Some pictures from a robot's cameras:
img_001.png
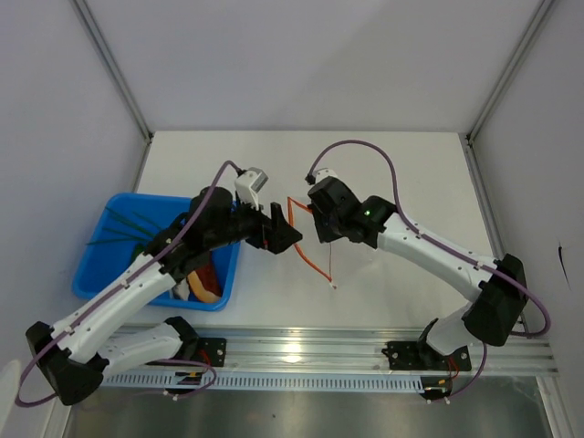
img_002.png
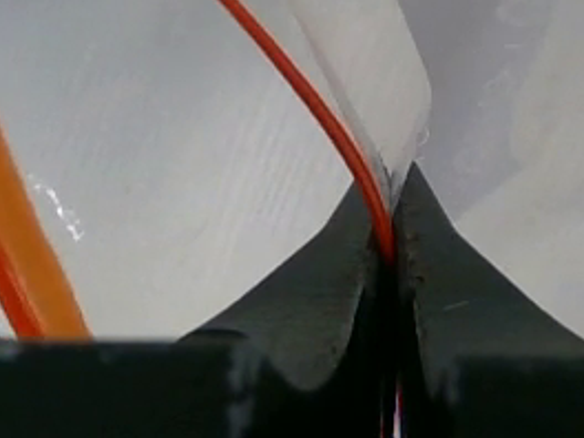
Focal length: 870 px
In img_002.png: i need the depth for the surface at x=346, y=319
About 3.5 inches.
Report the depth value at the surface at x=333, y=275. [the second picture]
About 4.1 inches.
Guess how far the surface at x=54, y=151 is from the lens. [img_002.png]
About 14.4 inches.
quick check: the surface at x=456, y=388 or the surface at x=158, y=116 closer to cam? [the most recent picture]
The surface at x=456, y=388.
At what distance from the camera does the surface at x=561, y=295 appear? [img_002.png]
About 13.6 inches.
